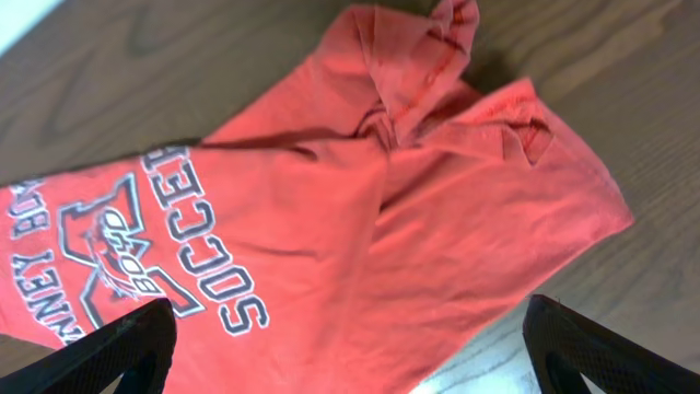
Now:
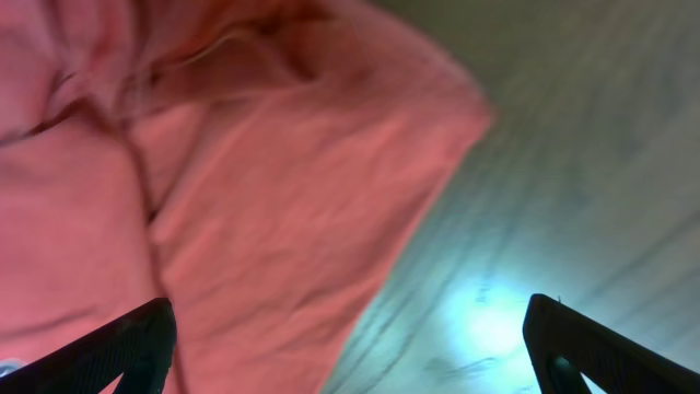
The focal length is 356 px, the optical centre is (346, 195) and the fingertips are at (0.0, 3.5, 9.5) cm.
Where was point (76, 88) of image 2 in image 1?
[378, 119]
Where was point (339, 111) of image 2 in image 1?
[529, 184]
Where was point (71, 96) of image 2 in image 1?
[373, 123]
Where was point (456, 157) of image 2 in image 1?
[599, 238]
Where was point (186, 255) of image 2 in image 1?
[388, 239]
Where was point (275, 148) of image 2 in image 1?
[478, 192]
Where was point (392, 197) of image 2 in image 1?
[542, 249]
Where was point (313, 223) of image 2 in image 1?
[482, 248]
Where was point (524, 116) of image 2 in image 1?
[650, 226]
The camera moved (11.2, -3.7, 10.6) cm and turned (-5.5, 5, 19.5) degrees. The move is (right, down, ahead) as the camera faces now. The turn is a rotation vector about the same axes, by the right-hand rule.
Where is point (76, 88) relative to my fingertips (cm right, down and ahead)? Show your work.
In image 1: (378, 119)
Lens distortion: small
Corrected for the turn = (378, 119) rotated by (5.5, -5, -19.5) degrees = (314, 82)
Disparity in x = 314 - 76 = 238 px
Pixels from centre = 314 - 346 = -32 px
Depth = (focal length * move right - pixels from centre * move ahead) / disparity = (356 * 11.2 - (-32) * 10.6) / 238 = (3987.2 - (-339.2)) / 238 = 4326.4 / 238 = 18.2 cm
Right of the camera ≈ -14.0 cm
Down from the camera ≈ -5.5 cm
From the fingertips = (right, down, depth) - fingertips = (-14.0, -5.5, 18.2) - (0.0, 3.5, 9.5) = (-14.0, -9.0, 8.7) cm
Would closing now pinch that exact spot? no
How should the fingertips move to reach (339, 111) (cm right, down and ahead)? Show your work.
In image 1: (529, 184)
Lens distortion: small
Corrected for the turn = (529, 184) rotated by (5.5, -5, -19.5) degrees = (475, 97)
Disparity in x = 475 - 339 = 136 px
Pixels from centre = 475 - 346 = 129 px
Depth = (focal length * move right - pixels from centre * move ahead) / disparity = (356 * 11.2 - 129 * 10.6) / 136 = (3987.2 - 1367.4) / 136 = 2619.8 / 136 = 19.3 cm
Right of the camera = (x - centre x) * depth / focal length = (339 - 346) * 19.3 / 356 = -0.4 cm
Down from the camera = (y - centre y) * depth / focal length = (111 - 195) * 19.3 / 356 = -4.6 cm
From the fingertips = (right, down, depth) - fingertips = (-0.4, -4.6, 19.3) - (0.0, 3.5, 9.5) = (-0.4, -8.1, 9.8) cm
Would closing now pinch that exact spot? no
